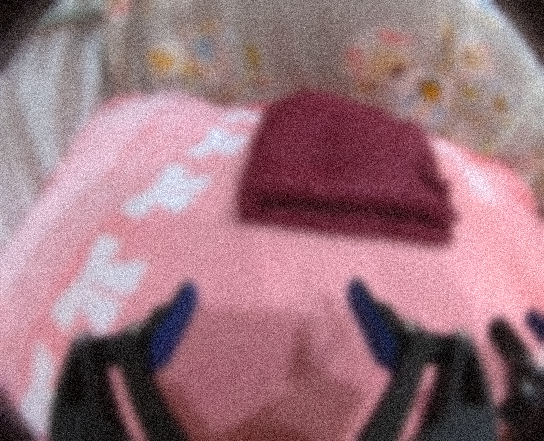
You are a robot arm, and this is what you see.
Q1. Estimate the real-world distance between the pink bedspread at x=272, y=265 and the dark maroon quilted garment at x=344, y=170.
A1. 10.5 centimeters

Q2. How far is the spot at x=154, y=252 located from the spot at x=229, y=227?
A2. Roughly 7.8 centimeters in a straight line.

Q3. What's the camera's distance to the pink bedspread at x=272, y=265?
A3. About 17.1 centimeters from the camera.

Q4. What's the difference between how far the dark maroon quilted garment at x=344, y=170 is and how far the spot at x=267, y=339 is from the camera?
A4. 5.4 centimeters more distance.

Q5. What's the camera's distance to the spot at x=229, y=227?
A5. 20.2 centimeters from the camera.

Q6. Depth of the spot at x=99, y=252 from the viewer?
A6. The depth is 16.3 centimeters.

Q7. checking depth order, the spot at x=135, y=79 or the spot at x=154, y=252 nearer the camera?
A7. The spot at x=154, y=252 is the nearer one.

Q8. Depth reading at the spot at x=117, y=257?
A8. Its depth is about 16.3 centimeters.

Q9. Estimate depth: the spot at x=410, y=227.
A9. Roughly 17.6 centimeters.

